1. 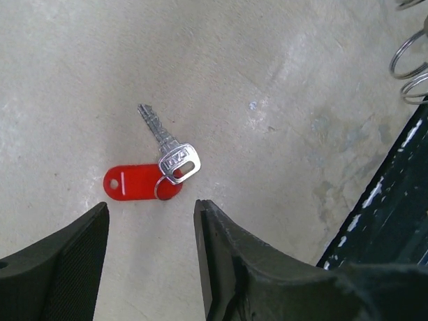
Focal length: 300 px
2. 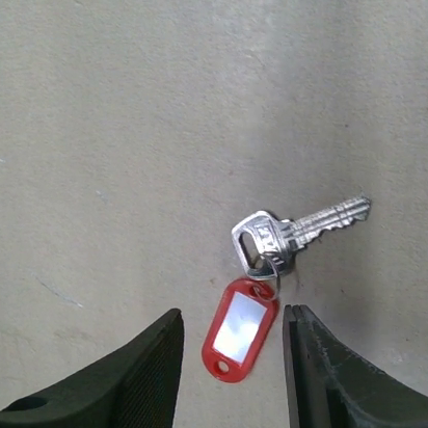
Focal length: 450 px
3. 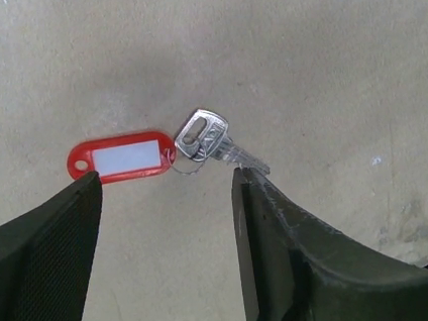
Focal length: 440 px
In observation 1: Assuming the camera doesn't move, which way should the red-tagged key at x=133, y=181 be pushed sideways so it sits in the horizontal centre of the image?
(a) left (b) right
(b)
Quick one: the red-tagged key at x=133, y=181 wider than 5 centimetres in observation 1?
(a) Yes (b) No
(b)
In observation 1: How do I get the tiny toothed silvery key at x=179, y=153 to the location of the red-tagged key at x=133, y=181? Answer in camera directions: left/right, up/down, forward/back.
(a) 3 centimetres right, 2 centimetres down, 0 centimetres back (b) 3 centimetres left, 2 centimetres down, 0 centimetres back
(b)
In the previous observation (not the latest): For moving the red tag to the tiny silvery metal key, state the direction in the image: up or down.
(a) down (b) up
(b)
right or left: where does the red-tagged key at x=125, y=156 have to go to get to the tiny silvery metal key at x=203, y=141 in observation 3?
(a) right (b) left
(a)
